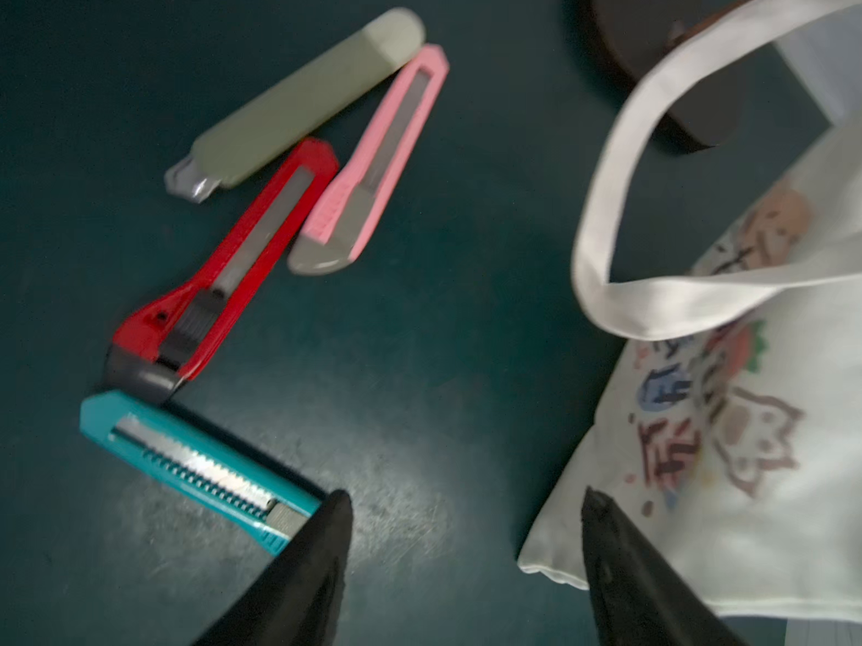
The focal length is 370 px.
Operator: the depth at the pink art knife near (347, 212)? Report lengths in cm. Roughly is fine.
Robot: 22 centimetres, roughly.
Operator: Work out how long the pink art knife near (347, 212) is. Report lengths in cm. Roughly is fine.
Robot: About 16 centimetres, I think.
